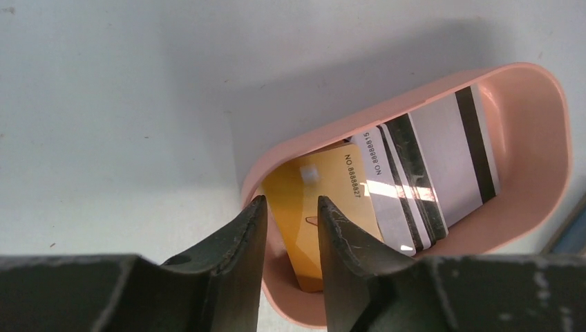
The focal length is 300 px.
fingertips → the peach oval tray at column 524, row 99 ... 153 mm
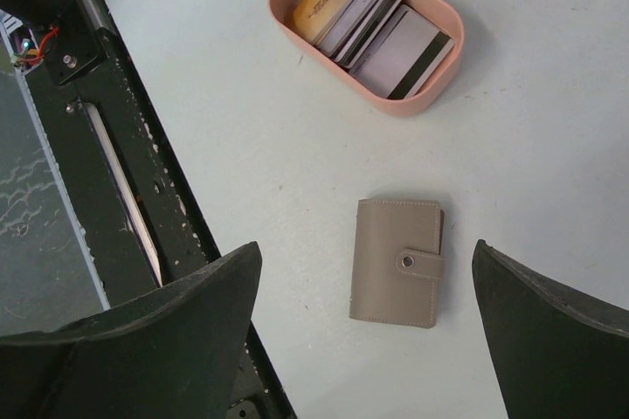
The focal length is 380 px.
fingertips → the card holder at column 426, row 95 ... 210 mm
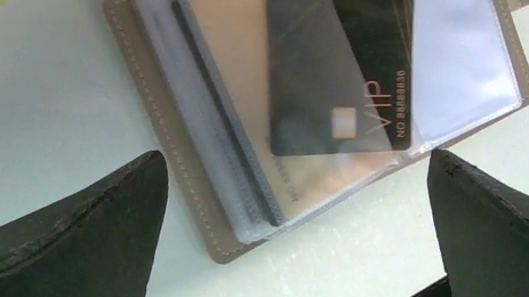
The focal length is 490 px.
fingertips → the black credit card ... 29 mm
